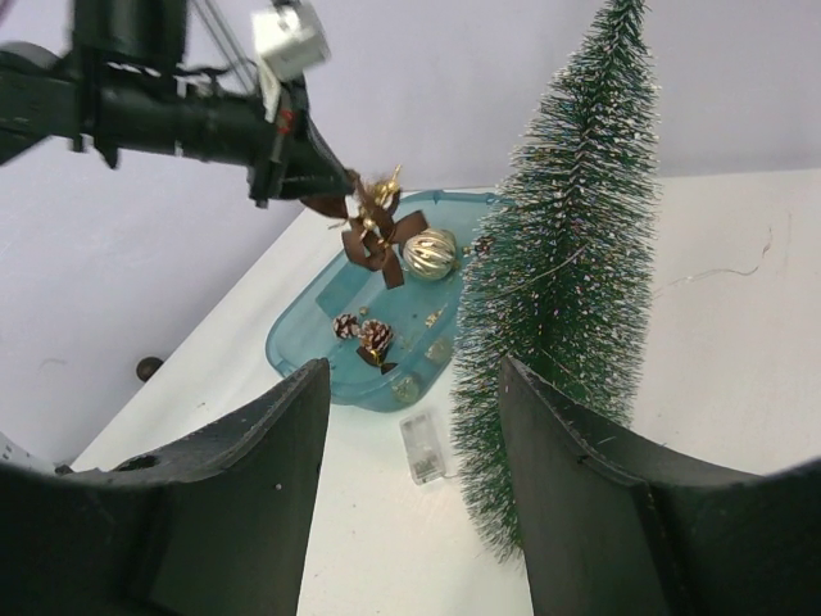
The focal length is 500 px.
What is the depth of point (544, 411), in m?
0.100
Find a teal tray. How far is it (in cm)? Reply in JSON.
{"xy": [300, 336], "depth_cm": 70.2}
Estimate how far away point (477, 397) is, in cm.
32.1
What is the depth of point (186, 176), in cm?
93.4
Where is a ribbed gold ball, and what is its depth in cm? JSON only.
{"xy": [429, 253], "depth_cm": 70.8}
